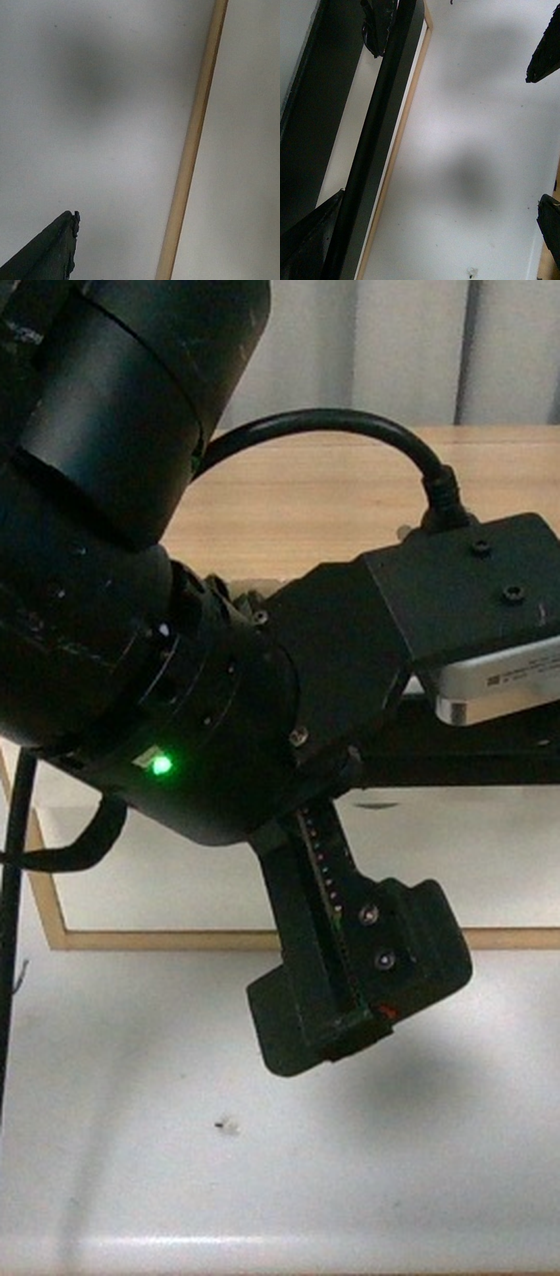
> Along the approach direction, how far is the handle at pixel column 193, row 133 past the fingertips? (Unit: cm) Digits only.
15.2
